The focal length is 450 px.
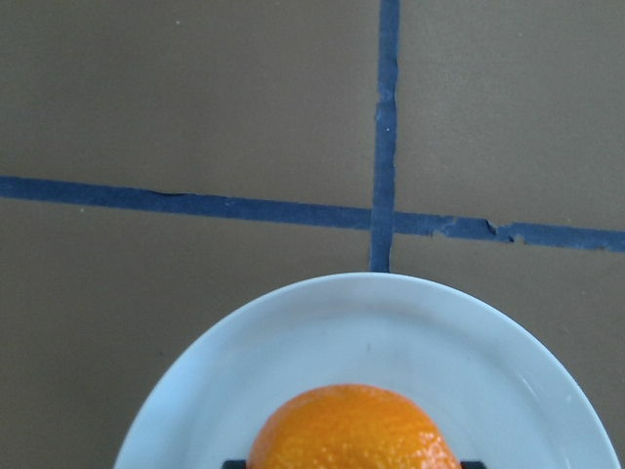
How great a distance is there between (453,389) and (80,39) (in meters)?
0.232

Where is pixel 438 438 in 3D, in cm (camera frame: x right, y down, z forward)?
(4.2, 6.9, 15.2)

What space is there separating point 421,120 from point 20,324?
0.645 ft

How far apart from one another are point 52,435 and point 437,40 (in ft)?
0.800

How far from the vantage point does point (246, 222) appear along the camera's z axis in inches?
7.84

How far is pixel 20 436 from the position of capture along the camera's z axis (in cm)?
17.8

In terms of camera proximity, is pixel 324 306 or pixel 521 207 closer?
pixel 324 306

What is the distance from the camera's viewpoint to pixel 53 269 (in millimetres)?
192

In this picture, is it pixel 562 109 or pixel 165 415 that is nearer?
pixel 165 415

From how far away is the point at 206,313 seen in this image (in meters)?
0.191

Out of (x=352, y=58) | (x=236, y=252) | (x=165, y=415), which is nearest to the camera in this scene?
(x=165, y=415)

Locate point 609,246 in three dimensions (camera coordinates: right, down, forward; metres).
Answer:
(0.132, 0.006, 0.201)

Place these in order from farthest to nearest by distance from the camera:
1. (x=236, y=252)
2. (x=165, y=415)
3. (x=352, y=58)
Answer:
(x=352, y=58)
(x=236, y=252)
(x=165, y=415)

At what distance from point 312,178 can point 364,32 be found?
79 mm

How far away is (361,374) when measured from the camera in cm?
18.3

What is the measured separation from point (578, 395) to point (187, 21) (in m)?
0.236

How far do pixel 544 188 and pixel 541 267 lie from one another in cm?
3.7

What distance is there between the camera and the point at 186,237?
197 mm

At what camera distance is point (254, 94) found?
212 mm

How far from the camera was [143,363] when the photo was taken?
0.186 m

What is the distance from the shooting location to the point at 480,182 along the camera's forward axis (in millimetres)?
206

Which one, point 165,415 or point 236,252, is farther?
point 236,252

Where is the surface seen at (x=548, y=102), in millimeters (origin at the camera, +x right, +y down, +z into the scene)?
(112, -63, 215)
